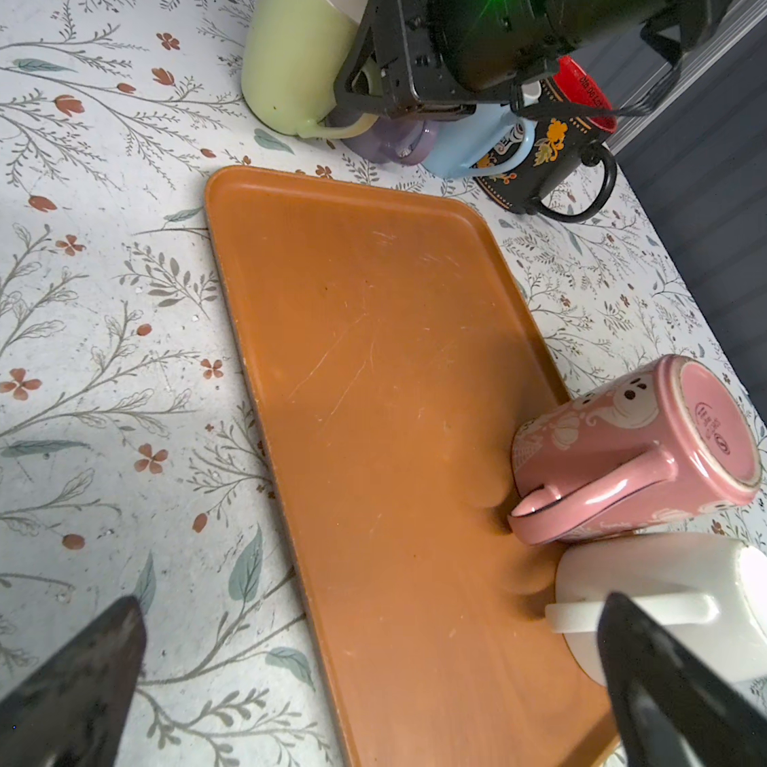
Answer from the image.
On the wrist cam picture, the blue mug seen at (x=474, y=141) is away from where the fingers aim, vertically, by 67 mm up.
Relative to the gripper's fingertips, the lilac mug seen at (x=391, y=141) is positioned 22 mm right, 69 mm up and 350 mm forward.
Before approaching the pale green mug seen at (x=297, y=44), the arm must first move 42 mm left and 125 mm up.
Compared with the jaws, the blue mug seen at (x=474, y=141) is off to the right.
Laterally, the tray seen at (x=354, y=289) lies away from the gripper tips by 8 mm left.
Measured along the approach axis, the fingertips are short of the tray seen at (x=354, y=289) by 249 mm.
